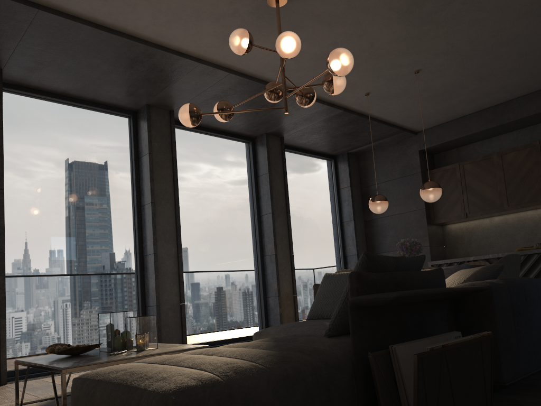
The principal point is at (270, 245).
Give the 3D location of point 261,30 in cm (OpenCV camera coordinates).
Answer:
(-8, -199, 433)

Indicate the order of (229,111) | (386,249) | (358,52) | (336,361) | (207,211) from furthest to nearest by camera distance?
(386,249) → (207,211) → (358,52) → (229,111) → (336,361)

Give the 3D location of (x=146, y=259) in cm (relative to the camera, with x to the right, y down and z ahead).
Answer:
(-147, 17, 552)

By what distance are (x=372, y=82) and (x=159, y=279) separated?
136 inches

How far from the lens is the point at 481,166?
6.90 metres

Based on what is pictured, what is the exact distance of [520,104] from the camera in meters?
6.38

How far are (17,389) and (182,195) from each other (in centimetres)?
347

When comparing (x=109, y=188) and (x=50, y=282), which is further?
(x=109, y=188)

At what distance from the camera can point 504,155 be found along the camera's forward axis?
666 cm

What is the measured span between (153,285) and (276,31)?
119 inches

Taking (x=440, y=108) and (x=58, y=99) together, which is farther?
(x=440, y=108)

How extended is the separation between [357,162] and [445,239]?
2048 mm

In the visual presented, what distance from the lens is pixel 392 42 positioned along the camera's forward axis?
15.5 ft

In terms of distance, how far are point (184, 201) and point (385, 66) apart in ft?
9.67

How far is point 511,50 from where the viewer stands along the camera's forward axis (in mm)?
5073

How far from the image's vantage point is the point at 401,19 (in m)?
4.32

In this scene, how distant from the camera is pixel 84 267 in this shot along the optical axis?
202 inches

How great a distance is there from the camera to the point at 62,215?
5051mm

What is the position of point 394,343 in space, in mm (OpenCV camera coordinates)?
(565, 445, 2119)

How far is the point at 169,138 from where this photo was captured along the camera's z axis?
5.78 m

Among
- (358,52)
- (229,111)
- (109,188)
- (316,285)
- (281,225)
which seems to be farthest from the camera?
(281,225)

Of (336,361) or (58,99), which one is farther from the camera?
(58,99)

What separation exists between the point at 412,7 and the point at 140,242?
3780 millimetres
